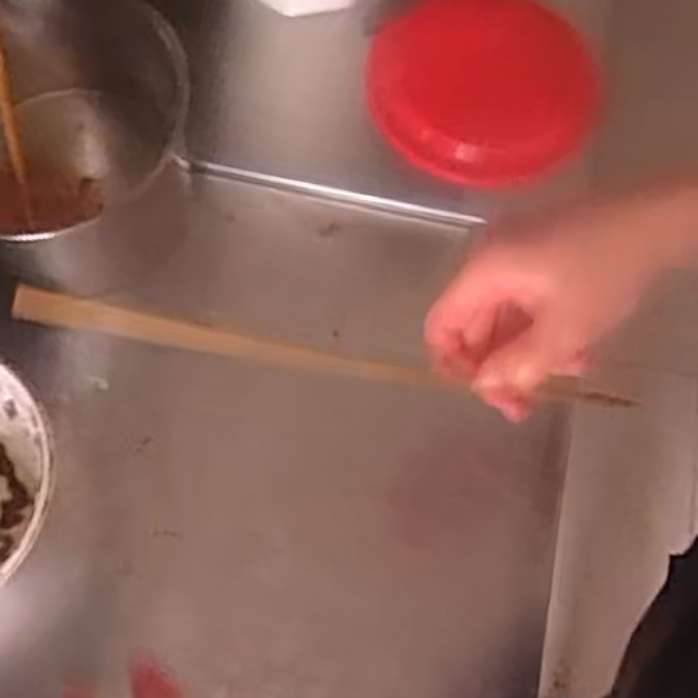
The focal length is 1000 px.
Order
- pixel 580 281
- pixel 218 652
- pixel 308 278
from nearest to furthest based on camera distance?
pixel 580 281 → pixel 218 652 → pixel 308 278

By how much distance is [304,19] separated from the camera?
73.3cm

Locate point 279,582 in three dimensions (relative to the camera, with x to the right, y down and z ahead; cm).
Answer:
(-4.0, 13.5, 57.0)

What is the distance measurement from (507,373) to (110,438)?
10.76 inches

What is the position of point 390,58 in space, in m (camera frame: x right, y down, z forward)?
(0.028, -0.200, 0.699)

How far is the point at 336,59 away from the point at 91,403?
0.325 m

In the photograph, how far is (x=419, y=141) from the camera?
2.243 ft

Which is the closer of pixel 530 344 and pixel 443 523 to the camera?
pixel 530 344

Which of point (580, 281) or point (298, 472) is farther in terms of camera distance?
point (298, 472)

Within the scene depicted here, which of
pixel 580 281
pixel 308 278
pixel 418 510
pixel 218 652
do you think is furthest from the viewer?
pixel 308 278

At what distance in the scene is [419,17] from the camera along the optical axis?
716 millimetres

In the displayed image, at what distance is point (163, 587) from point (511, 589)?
20.4cm

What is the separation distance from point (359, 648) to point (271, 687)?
5.4 cm

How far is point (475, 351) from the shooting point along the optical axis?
45.3cm

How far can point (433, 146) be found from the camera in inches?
26.89

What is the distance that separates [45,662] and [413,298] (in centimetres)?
32.6

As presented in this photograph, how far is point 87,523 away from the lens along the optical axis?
0.581m

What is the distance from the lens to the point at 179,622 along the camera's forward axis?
55.2 centimetres

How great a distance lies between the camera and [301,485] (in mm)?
599

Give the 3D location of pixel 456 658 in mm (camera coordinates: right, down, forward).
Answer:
(61, 176, 563)

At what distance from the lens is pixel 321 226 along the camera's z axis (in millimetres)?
673

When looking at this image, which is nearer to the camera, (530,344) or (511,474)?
(530,344)

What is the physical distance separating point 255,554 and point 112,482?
97mm
